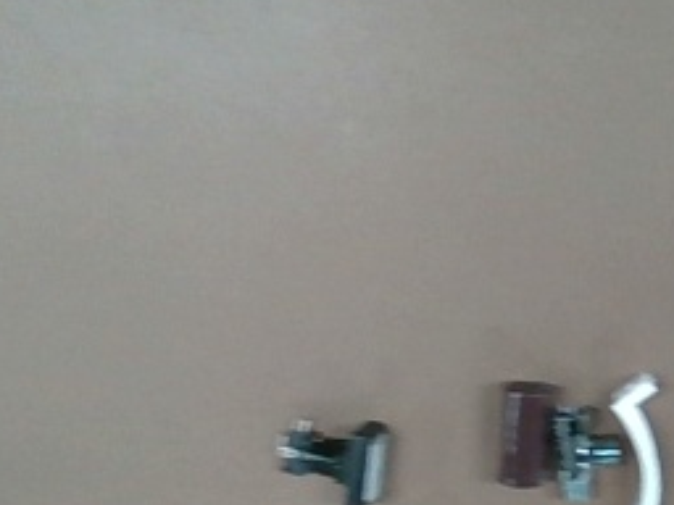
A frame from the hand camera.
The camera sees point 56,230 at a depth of 66.7 centimeters.
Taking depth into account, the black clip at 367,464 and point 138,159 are 23.3 centimeters apart.
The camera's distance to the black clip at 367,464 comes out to 61.8 centimeters.
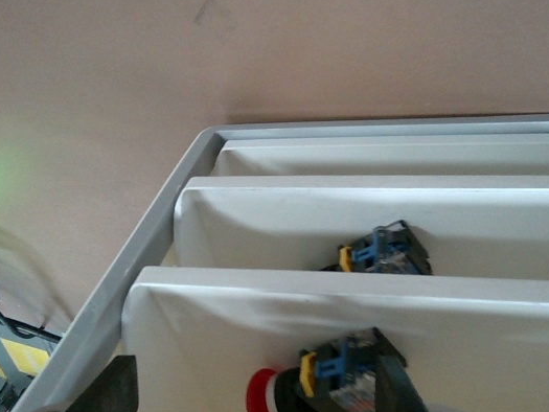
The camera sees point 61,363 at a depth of 15.5 centimeters.
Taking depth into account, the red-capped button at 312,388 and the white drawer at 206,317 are 6.0 centimeters apart.
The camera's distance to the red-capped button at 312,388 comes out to 18.0 centimeters.
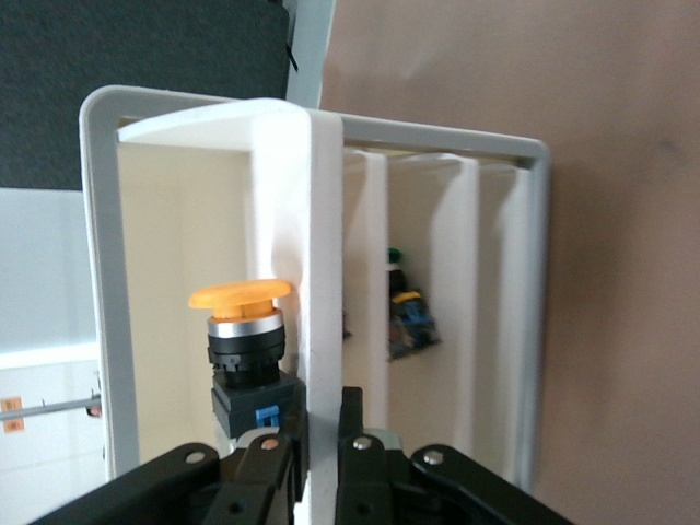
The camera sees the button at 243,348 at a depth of 15.1 centimeters.
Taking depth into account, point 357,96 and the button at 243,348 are 47.8 centimeters apart.
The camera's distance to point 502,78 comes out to 35.1 centimeters.
